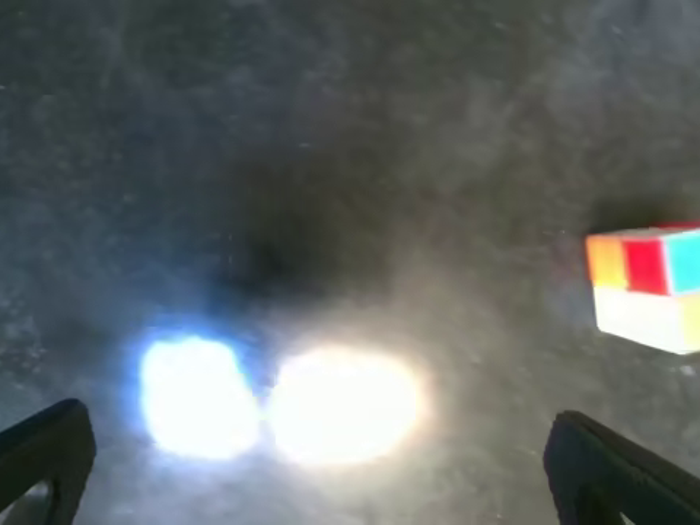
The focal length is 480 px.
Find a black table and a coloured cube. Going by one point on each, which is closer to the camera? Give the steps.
Black table: pixel (295, 146), depth: about 23.1 cm
Coloured cube: pixel (686, 285), depth: about 19.9 cm
Depths: 19.9 < 23.1
Closer: coloured cube
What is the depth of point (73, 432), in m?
0.088
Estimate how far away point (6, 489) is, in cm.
7.1
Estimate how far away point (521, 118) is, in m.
0.240
